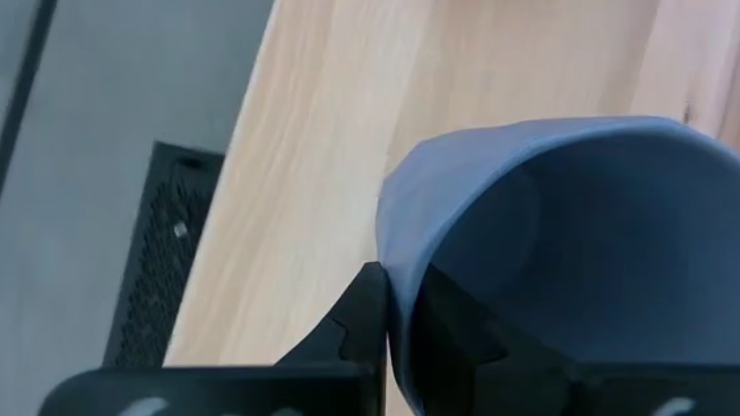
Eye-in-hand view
Query: depth from camera for the spot at column 235, row 198
Use millimetres.
Result: 235 mm.
Query: Is the spot at column 472, row 358 further back in the scene than the spot at column 107, row 191? Answer yes or no.
Result: No.
Query: Measured from the camera, is the spot at column 227, row 141 farther than the spot at column 310, row 316? Answer yes or no.
Result: Yes.
Query: Is the spot at column 303, row 19 more than 140 mm from where the picture was taken? Answer yes or no.
Result: Yes.
